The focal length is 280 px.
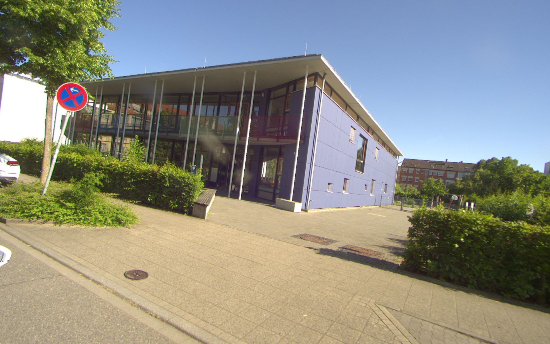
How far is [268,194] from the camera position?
17.0m

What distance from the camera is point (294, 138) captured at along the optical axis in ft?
47.9

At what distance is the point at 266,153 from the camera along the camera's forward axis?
18945 mm

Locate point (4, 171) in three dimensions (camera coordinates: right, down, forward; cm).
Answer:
(-844, -25, 878)

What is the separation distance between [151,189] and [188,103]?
13.9 meters

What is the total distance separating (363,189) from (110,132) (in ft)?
70.5

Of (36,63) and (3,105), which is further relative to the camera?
(3,105)

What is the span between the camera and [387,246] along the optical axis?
309 inches

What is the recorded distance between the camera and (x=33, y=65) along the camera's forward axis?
6044mm

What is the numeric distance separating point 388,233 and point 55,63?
438 inches

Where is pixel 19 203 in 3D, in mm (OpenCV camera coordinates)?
(-5099, 459, 5621)

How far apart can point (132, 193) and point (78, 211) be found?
13.0 feet

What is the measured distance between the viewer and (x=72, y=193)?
18.9 feet

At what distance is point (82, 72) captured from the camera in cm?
662

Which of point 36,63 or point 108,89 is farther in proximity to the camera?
point 108,89

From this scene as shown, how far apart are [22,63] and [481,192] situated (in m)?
61.3

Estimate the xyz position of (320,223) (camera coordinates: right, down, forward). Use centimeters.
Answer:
(167, 158, 1074)

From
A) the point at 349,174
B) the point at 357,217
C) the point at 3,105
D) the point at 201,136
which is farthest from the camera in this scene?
the point at 3,105

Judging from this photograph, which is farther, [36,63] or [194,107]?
[194,107]

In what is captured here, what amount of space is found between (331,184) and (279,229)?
33.3 feet

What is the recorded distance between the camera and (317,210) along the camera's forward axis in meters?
14.6

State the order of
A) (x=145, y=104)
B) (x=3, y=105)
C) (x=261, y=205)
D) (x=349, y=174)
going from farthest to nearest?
(x=3, y=105) → (x=145, y=104) → (x=349, y=174) → (x=261, y=205)

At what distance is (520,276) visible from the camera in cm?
447
